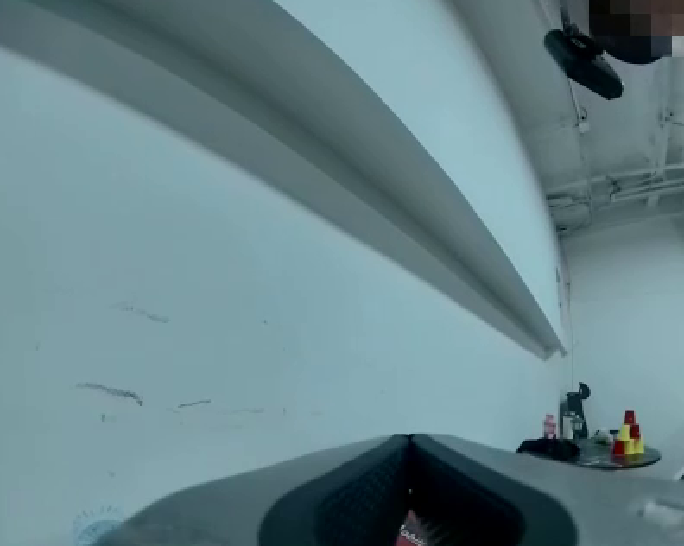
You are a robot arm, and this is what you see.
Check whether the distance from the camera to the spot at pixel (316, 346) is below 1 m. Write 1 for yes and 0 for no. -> 1
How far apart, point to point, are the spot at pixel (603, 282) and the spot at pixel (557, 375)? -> ~1.24 m
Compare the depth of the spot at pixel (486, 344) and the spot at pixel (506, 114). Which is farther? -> The spot at pixel (506, 114)
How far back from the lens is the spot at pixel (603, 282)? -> ~1.97 m
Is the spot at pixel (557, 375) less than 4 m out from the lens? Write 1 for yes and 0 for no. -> 1
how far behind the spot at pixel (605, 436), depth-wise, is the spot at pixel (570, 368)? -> ~1.12 m
